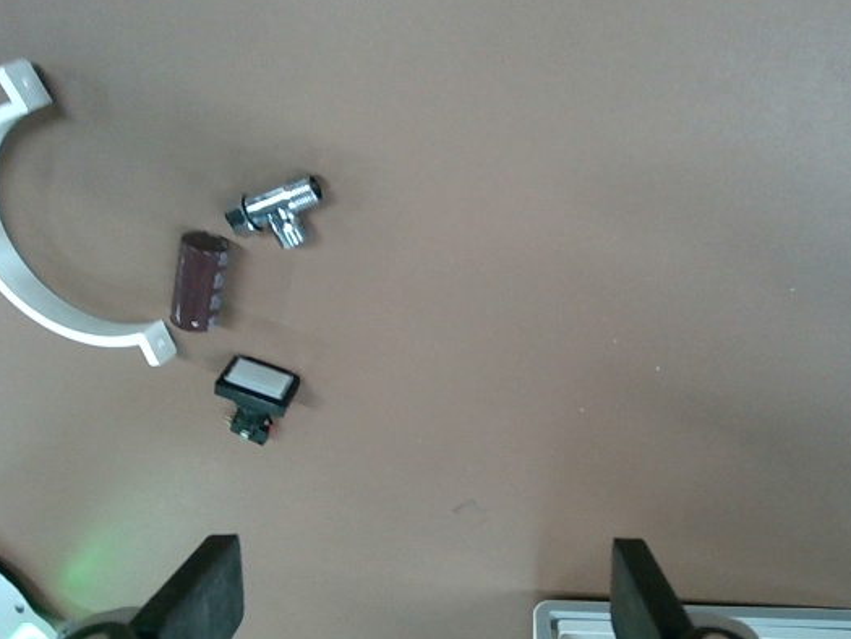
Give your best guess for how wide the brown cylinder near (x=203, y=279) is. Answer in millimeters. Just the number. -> 29
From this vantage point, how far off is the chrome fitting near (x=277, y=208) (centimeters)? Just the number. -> 37.8
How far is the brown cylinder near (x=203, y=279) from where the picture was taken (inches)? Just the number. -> 15.7
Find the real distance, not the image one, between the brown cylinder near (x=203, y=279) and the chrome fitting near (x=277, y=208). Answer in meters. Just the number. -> 0.071
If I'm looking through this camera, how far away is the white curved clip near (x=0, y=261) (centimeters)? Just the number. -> 41.9
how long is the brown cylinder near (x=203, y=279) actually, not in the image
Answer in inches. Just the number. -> 2.6
